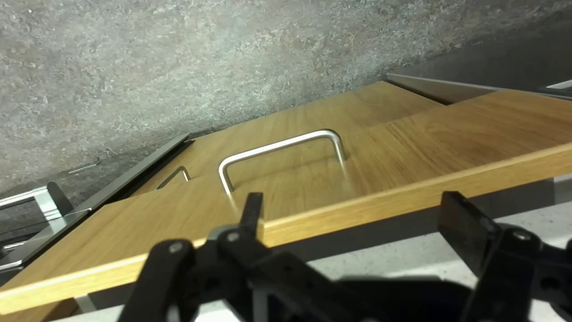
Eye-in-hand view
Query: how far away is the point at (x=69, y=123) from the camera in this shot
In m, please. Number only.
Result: 1.06
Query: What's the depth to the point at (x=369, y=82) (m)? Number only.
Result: 0.99
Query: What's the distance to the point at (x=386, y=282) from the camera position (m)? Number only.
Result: 0.10
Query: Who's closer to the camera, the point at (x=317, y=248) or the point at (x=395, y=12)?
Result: point at (x=317, y=248)
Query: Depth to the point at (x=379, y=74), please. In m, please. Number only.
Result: 0.98
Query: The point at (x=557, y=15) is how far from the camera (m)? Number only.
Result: 0.90
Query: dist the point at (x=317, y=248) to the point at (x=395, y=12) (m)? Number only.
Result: 0.90
